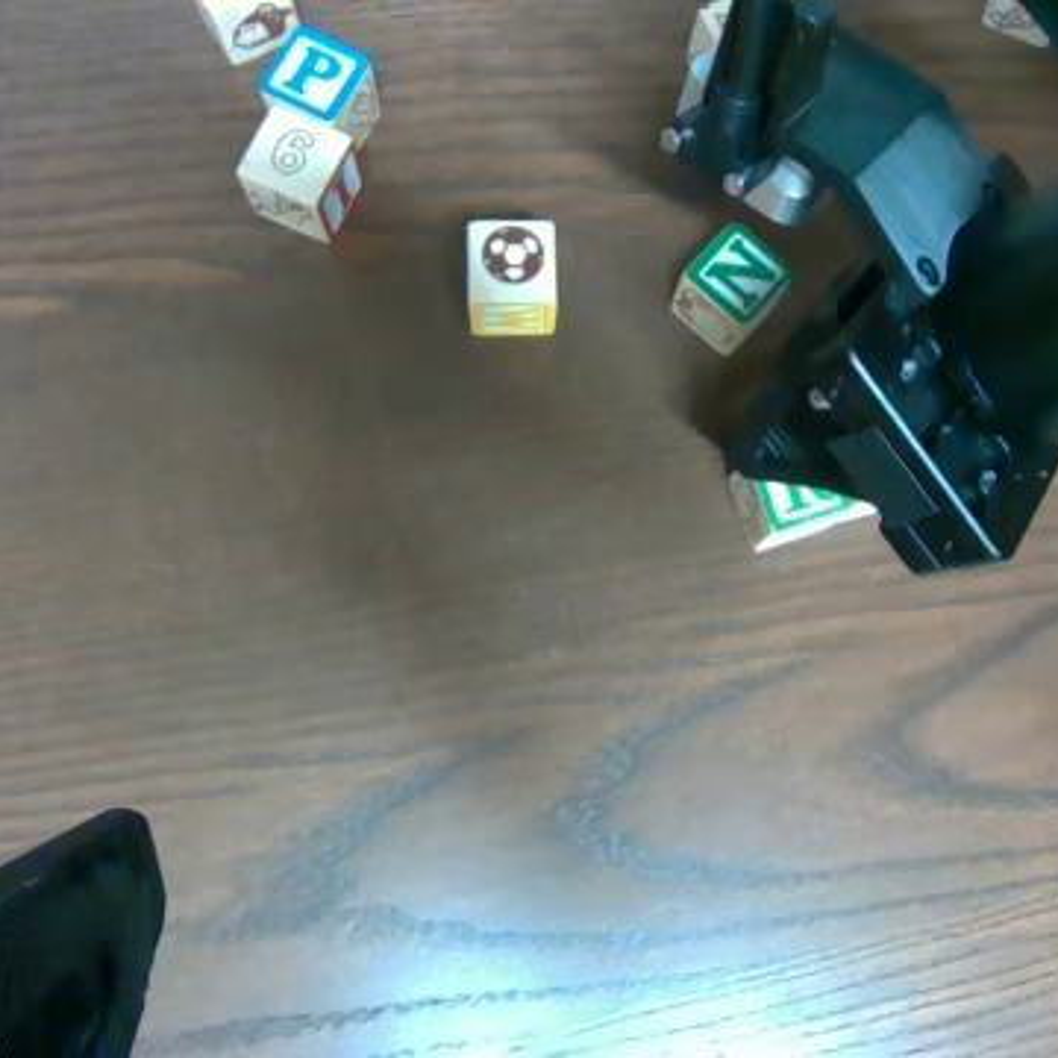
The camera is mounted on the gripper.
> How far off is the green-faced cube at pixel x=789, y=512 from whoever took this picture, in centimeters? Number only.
32.2
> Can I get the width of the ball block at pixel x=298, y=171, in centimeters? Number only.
3.8
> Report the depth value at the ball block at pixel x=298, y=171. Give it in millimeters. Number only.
323
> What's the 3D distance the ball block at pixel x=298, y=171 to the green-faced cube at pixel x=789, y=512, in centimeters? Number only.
20.2
